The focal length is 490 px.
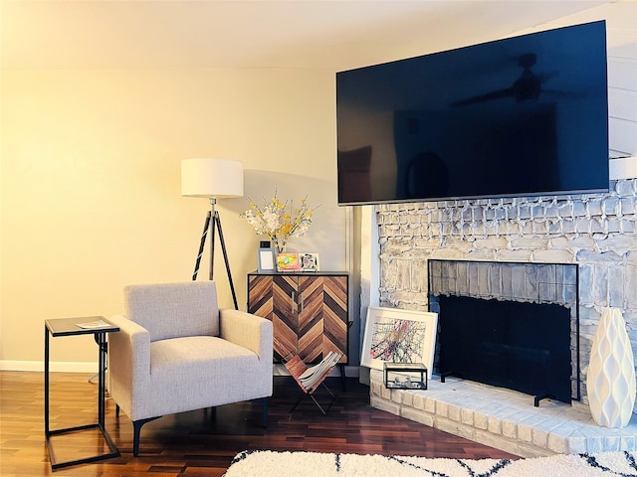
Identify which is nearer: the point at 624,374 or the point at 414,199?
the point at 624,374

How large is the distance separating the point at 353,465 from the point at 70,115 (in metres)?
3.57

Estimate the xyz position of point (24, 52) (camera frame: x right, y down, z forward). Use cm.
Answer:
(-225, -143, 375)

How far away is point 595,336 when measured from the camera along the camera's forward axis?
2525 mm

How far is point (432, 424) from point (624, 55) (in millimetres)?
2404

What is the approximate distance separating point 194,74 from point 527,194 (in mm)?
2807

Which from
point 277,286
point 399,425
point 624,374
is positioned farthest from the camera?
point 277,286

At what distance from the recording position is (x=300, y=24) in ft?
10.6

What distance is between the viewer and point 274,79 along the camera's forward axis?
4051 mm

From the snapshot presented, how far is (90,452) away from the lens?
251cm

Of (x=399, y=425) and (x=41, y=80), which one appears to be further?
(x=41, y=80)

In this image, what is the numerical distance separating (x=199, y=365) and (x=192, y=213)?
175 cm

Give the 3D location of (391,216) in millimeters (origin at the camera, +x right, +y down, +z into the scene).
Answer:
(540, -165, 3615)

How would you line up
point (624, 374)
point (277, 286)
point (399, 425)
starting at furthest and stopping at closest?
point (277, 286) > point (399, 425) > point (624, 374)

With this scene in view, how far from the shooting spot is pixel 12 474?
227cm

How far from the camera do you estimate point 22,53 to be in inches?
149

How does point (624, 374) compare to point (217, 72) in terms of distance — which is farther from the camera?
point (217, 72)

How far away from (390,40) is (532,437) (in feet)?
8.80

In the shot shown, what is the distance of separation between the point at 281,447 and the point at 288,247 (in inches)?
71.2

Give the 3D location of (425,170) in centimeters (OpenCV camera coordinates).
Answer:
(68, -43, 309)

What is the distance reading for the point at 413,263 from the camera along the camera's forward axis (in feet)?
11.5

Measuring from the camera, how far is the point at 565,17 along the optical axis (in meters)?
3.06

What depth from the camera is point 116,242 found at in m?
4.10
